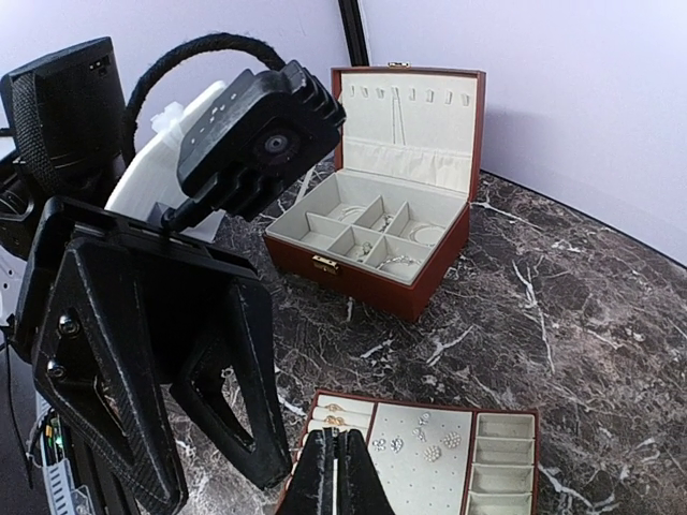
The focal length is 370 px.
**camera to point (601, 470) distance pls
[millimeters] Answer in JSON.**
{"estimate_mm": 232}

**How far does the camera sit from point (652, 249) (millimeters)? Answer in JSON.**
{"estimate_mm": 400}

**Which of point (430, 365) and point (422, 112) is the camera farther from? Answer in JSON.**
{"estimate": "point (422, 112)"}

